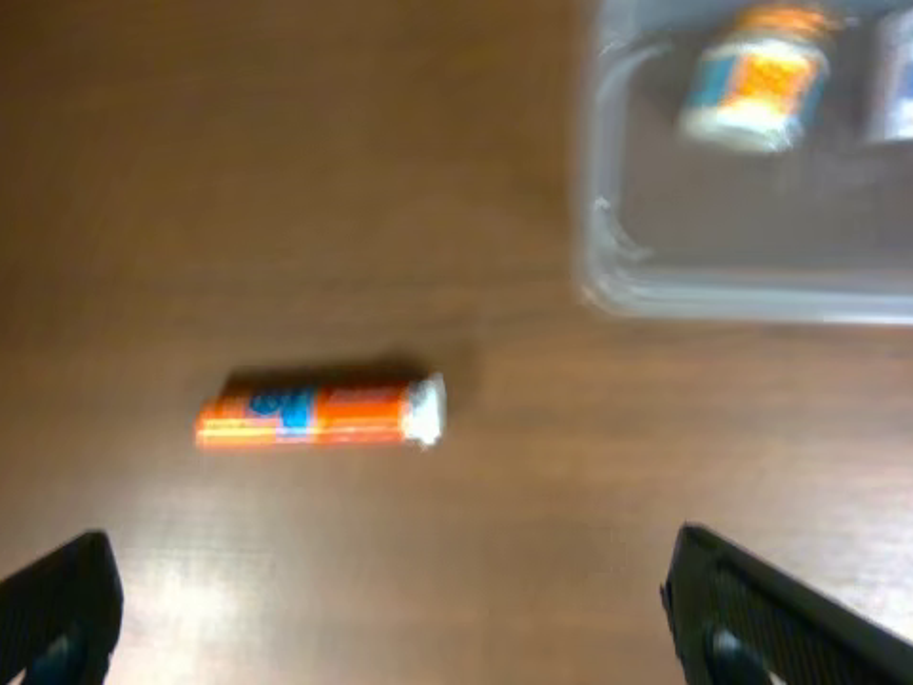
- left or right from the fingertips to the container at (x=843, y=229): right
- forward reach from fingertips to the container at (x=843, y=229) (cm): 21.8
